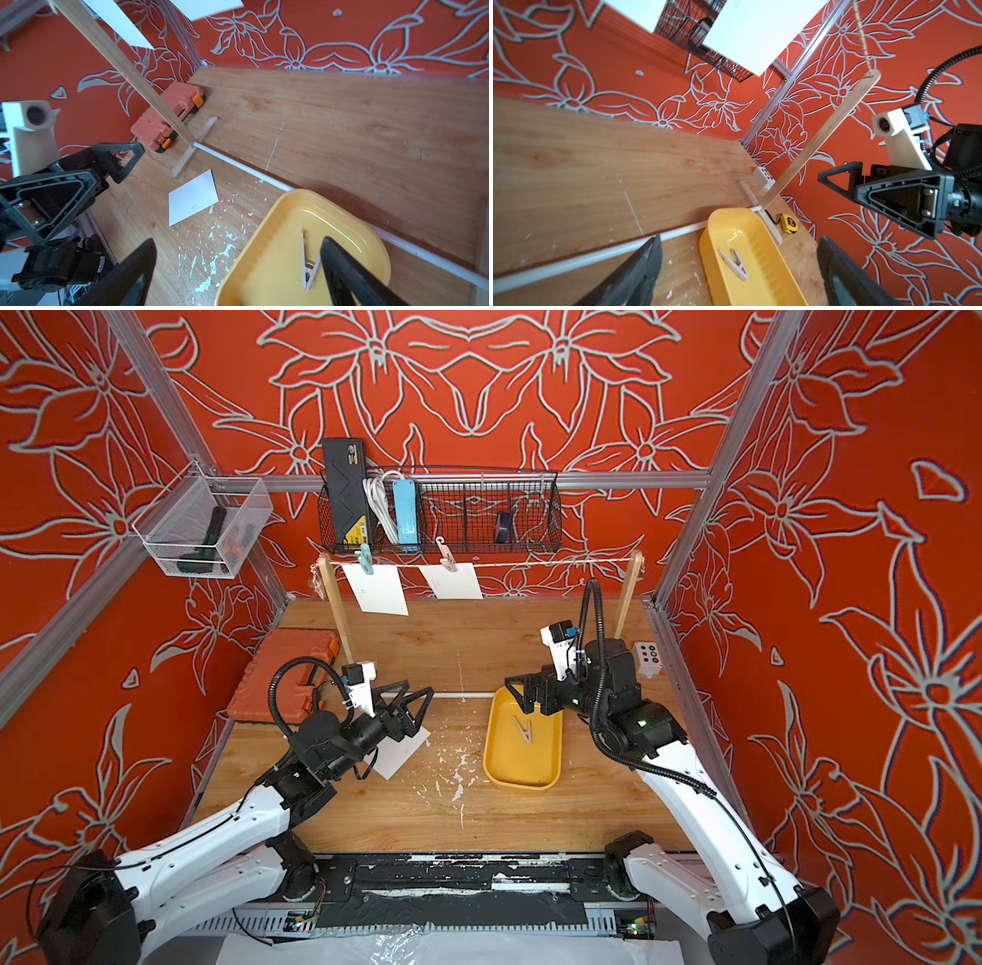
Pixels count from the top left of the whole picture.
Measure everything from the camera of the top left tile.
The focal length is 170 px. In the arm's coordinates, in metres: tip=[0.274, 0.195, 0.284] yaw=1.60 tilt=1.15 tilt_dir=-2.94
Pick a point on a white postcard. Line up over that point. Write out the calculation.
White postcard: at (193, 201)
Going straight down, the gripper lands at: (295, 276)
Gap right in the picture ≈ -0.233 m
Gap up in the picture ≈ 0.154 m
Picture right, in the arm's axes = (cos(yaw), sin(yaw)) = (cos(1.60), sin(1.60)) = (-0.029, 1.000)
Picture up, in the arm's axes = (-sin(yaw), cos(yaw)) = (-1.000, -0.029)
Move = gap right × picture right + gap up × picture up = -0.233 × (-0.029, 1.000) + 0.154 × (-1.000, -0.029) = (-0.147, -0.237) m
New position = tip + move = (0.274, 0.195) + (-0.147, -0.237) = (0.127, -0.042) m
Length of the move = √((-0.147)² + (-0.237)²) = 0.279 m
Lined up before moving (within 0.02 m)? 0.279 ≥ 0.02, so no
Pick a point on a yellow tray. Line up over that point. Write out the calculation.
Yellow tray: at (278, 233)
Going straight down, the gripper lands at: (295, 276)
Gap right in the picture ≈ -0.019 m
Gap up in the picture ≈ 0.064 m
Picture right, in the arm's axes = (cos(yaw), sin(yaw)) = (cos(1.60), sin(1.60)) = (-0.029, 1.000)
Picture up, in the arm's axes = (-sin(yaw), cos(yaw)) = (-1.000, -0.029)
Move = gap right × picture right + gap up × picture up = -0.019 × (-0.029, 1.000) + 0.064 × (-1.000, -0.029) = (-0.063, -0.021) m
New position = tip + move = (0.274, 0.195) + (-0.063, -0.021) = (0.211, 0.174) m
Length of the move = √((-0.063)² + (-0.021)²) = 0.066 m
Lined up before moving (within 0.02 m)? 0.066 ≥ 0.02, so no
